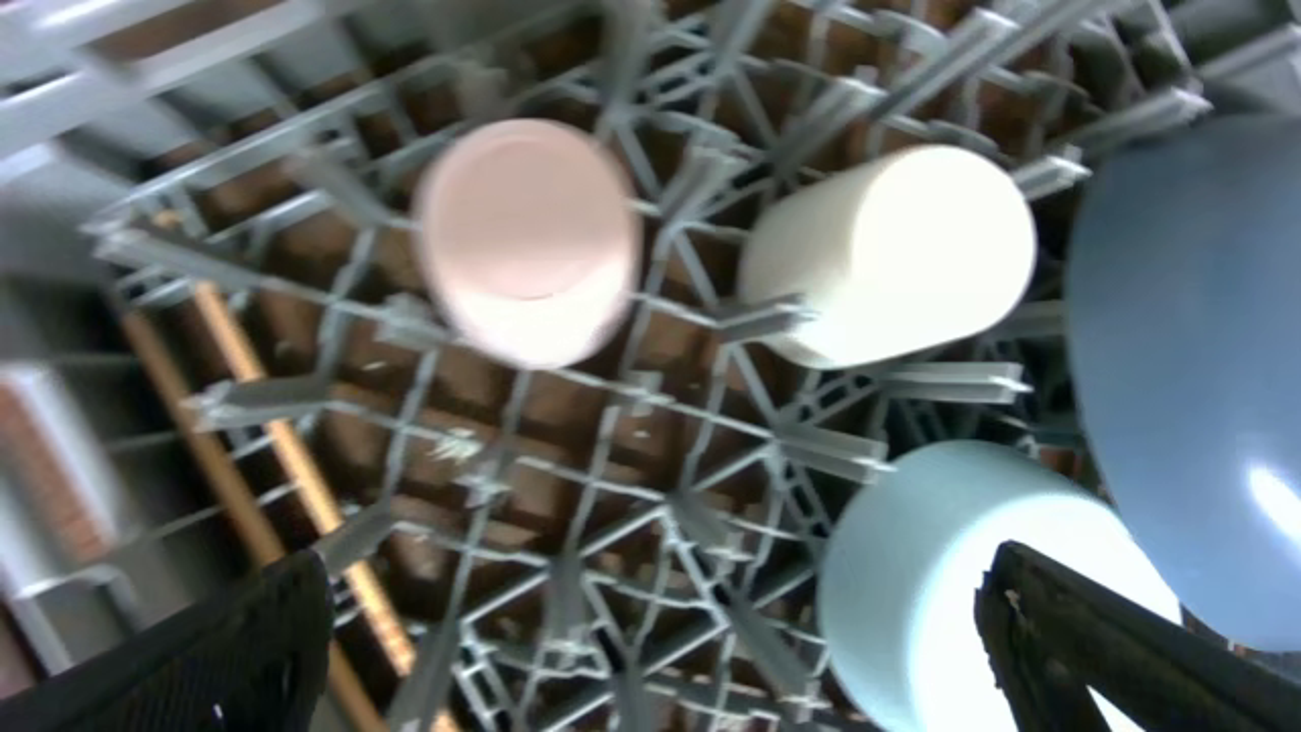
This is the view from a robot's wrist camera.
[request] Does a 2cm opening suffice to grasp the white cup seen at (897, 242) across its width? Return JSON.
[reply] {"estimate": false}
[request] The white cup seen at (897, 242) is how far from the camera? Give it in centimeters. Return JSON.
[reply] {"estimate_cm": 18.5}
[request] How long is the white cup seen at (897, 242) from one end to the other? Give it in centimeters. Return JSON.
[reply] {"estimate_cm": 8.8}
